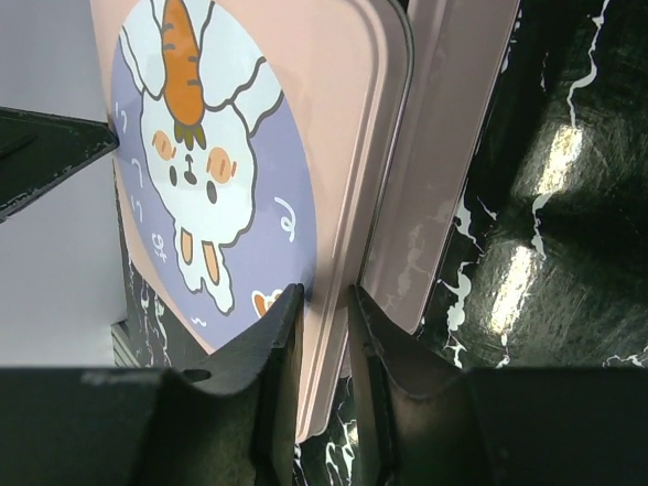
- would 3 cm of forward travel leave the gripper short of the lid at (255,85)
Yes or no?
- Yes
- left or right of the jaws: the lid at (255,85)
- Left
